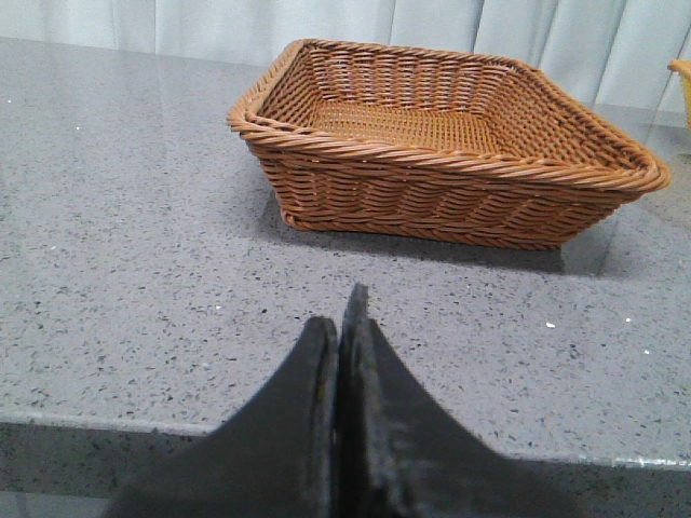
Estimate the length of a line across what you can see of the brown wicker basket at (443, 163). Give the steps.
Physical size ≈ 23.2 cm
Edge pixels: (230, 127), (665, 164)
Apparent size = √((665 - 230)² + (164 - 127)²) = 437 px
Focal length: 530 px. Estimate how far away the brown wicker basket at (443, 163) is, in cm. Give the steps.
Depth = focal length · physical size / apparent size = 530 · 23.2 / 437 = 28.1 cm
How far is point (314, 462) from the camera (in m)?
0.07
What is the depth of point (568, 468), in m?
0.19
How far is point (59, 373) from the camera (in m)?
0.20
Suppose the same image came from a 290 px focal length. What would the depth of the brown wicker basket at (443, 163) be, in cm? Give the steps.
Depth = focal length · physical size / apparent size = 290 · 23.2 / 437 = 15.4 cm
